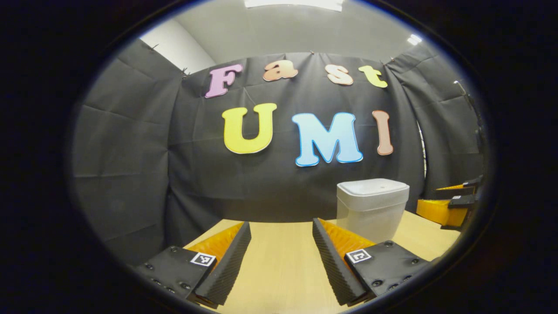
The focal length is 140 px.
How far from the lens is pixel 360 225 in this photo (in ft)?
1.040

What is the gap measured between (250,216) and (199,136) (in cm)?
70.8

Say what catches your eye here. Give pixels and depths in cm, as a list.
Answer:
- bin (370, 209): 31.2 cm

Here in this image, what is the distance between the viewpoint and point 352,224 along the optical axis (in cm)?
32.9

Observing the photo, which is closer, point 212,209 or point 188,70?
point 212,209

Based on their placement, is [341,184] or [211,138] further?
[211,138]

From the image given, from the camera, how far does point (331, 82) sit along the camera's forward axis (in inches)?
32.93

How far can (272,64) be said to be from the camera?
0.881 m

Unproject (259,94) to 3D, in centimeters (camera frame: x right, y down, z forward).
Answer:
(-13.2, -52.3, 86.6)

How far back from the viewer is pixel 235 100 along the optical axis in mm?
865

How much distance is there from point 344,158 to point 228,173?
705mm

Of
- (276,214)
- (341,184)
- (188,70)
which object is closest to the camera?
(341,184)

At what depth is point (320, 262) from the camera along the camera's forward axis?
1.191ft

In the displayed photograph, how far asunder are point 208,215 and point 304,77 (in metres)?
1.337

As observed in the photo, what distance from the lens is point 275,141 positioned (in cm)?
80.5

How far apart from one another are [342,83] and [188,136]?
4.095ft

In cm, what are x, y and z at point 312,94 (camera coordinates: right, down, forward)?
(23.2, -51.9, 83.8)

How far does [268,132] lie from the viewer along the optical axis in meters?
0.808
